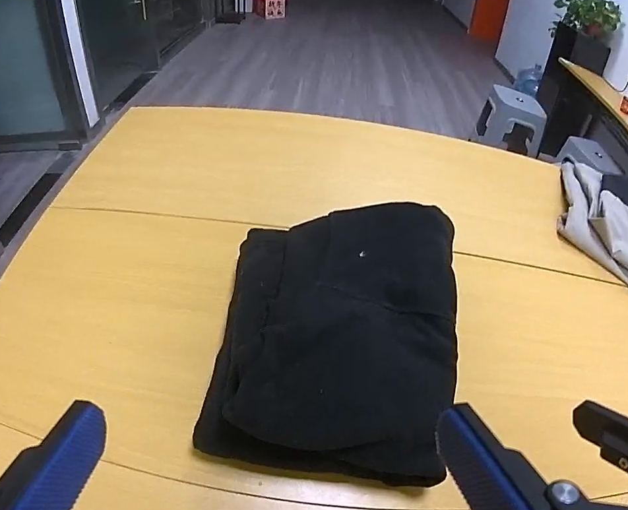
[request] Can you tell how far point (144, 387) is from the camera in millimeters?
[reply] About 405 millimeters.
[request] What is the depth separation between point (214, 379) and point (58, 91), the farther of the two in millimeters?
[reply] 1403 millimeters.
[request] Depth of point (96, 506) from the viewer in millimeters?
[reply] Estimated at 302 millimeters.
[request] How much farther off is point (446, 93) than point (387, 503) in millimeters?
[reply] 2614 millimeters more distance.
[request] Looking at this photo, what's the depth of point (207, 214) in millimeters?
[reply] Roughly 609 millimeters.
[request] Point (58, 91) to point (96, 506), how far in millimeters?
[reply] About 2277 millimeters apart.
